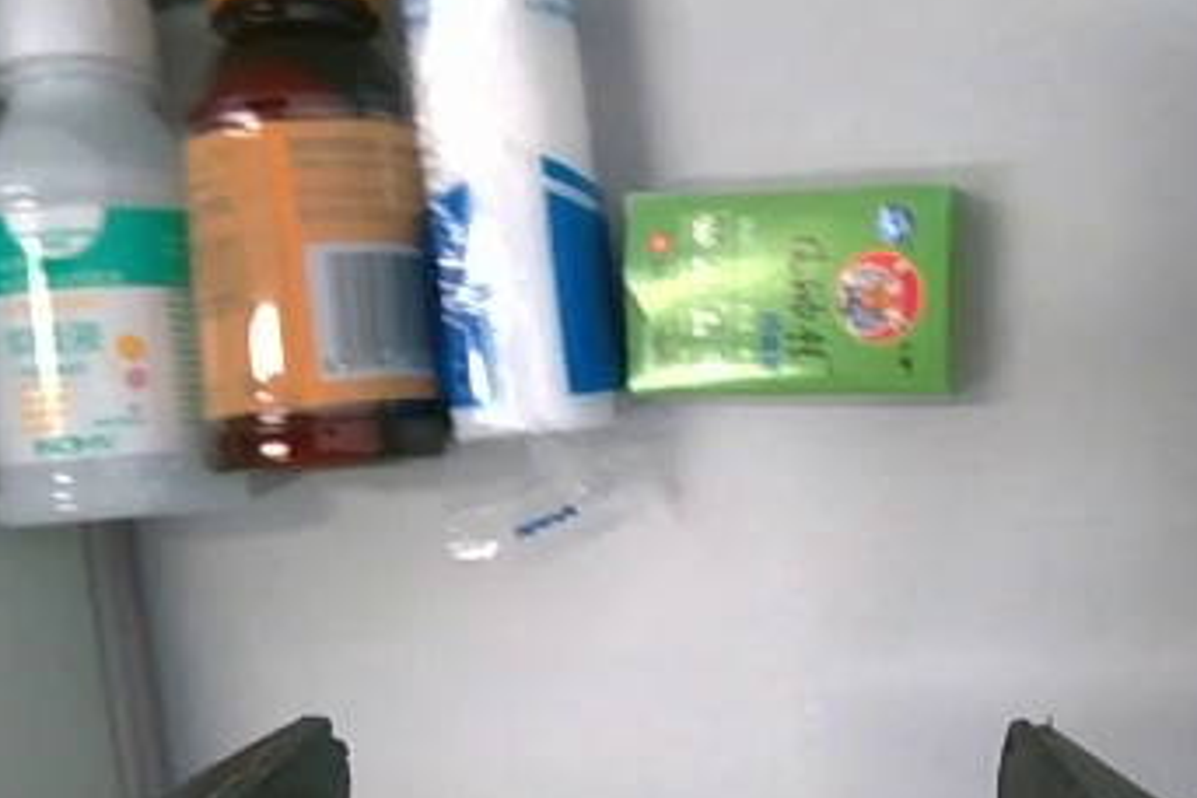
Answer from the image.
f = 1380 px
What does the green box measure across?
About 3 centimeters across.
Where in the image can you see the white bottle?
[68, 239]
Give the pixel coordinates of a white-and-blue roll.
[502, 148]
